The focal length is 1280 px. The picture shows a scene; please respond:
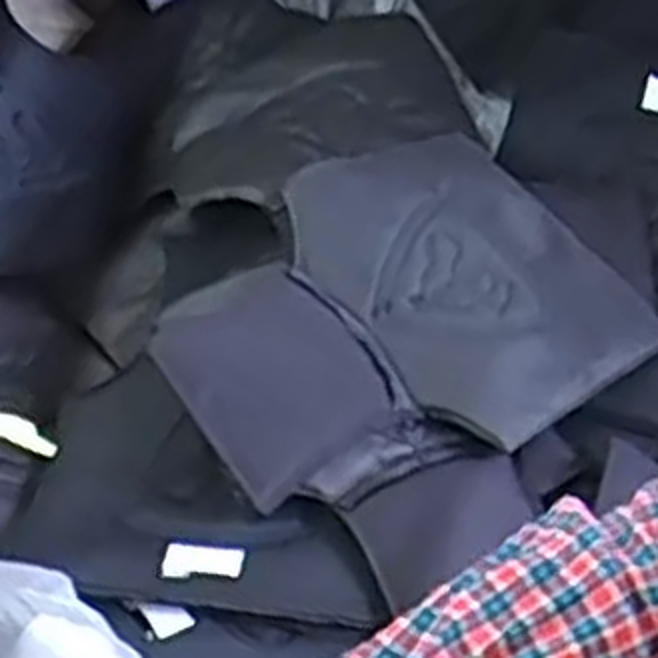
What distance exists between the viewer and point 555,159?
1359 millimetres

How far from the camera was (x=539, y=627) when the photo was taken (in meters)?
0.331

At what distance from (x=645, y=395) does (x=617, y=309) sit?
3.53 inches

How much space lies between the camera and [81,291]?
141.8 cm

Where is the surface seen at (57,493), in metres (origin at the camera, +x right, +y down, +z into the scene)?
(-0.251, 0.153, 1.195)

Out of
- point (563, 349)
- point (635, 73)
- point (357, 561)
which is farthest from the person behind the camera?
point (635, 73)

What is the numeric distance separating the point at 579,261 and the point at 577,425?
0.188 m

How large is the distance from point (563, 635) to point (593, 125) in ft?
3.620

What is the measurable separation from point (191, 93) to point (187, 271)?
1.170 ft

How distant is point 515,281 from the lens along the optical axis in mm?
1231

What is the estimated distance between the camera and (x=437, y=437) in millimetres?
1157

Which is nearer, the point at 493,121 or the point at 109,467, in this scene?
the point at 109,467

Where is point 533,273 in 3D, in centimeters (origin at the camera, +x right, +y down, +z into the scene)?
(20.0, -5.4, 124.9)

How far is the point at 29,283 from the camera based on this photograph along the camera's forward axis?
1.409 meters

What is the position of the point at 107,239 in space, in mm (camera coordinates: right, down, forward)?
(-248, -100, 1470)

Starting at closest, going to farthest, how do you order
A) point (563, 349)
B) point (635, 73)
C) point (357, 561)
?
point (357, 561), point (563, 349), point (635, 73)

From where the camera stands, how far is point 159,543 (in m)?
1.129

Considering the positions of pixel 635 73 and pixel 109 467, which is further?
pixel 635 73

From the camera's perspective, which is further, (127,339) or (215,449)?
(127,339)

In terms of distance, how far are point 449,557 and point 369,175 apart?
398 millimetres

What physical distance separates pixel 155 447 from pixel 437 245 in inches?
13.08

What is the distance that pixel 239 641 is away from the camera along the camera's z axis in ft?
3.495

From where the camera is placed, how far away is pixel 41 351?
1.319 meters
